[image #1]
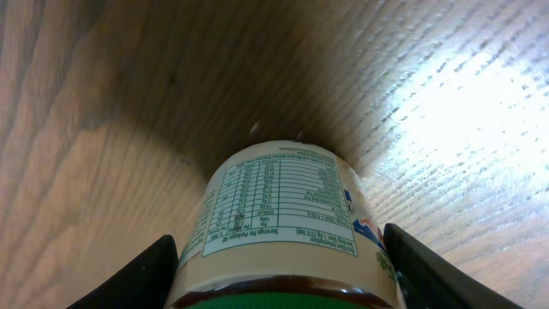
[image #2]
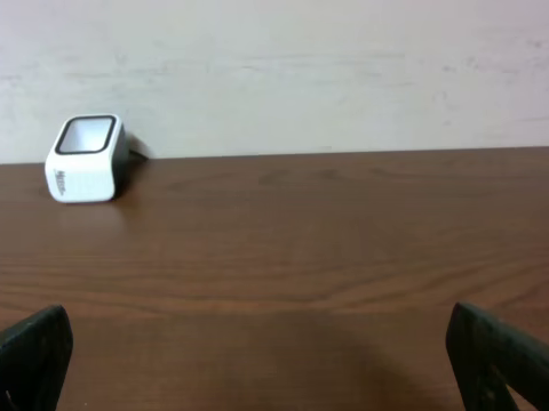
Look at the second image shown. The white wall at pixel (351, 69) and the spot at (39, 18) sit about 449 mm from each other.
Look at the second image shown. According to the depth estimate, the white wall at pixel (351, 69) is 546 mm from the camera.
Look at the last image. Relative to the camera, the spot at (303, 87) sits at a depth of 559 mm.
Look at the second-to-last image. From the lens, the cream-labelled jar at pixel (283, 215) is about 75 mm away.
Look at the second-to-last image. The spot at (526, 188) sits 106 mm from the camera.
